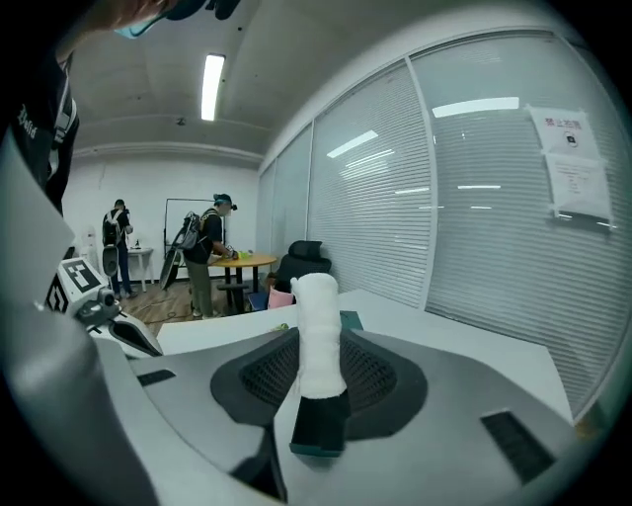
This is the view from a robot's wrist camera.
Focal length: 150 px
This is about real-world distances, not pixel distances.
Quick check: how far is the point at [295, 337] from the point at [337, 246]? Somewhere around 1.067 m.
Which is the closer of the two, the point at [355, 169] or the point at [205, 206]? The point at [355, 169], it seems.
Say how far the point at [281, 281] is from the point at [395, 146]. It's about 1.239 m.
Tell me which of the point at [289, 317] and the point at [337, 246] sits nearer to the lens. The point at [289, 317] is the nearer one.
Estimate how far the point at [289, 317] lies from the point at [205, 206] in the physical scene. Close to 3.413 m.
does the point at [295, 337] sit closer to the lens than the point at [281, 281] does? Yes
